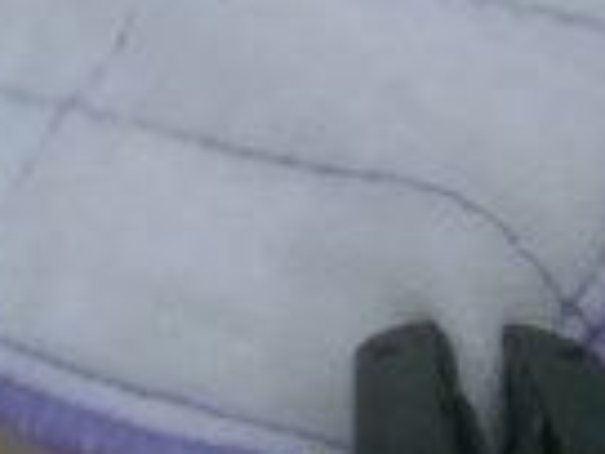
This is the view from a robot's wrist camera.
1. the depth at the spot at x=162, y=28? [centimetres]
14.5 centimetres.
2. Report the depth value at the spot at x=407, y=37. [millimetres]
140 millimetres.
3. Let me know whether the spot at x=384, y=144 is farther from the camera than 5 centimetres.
Yep.
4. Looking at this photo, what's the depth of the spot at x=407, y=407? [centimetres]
8.3 centimetres.
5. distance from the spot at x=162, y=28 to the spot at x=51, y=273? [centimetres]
4.5 centimetres.
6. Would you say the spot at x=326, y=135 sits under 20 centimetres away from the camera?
Yep.
